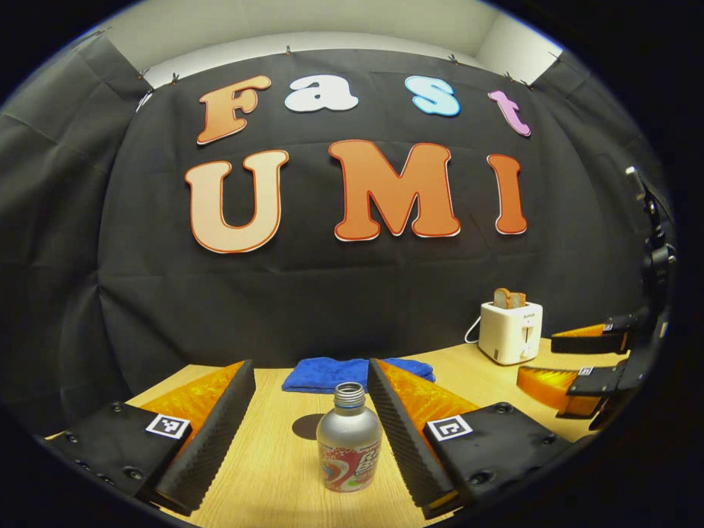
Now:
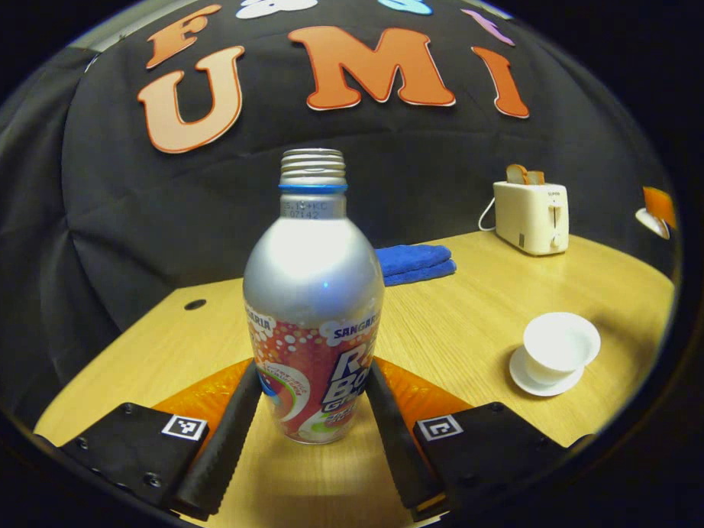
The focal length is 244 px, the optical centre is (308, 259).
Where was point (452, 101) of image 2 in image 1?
[457, 230]
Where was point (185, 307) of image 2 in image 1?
hidden
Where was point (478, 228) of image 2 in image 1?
[464, 341]
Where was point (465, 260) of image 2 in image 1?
[444, 373]
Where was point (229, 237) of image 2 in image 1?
[248, 335]
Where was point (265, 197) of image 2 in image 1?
[287, 314]
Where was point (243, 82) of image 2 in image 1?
[284, 197]
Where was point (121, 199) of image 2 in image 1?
[154, 276]
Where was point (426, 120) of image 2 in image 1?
[431, 250]
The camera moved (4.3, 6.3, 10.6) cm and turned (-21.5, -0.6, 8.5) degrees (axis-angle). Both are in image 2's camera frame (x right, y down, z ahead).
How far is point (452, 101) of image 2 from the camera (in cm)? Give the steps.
Same point in image 1: (457, 230)
Lens distortion: too large to triangulate
Depth ≈ 37.1 cm
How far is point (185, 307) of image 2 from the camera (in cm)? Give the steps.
Same point in image 1: hidden, so can't triangulate
Depth ≈ 45.0 cm
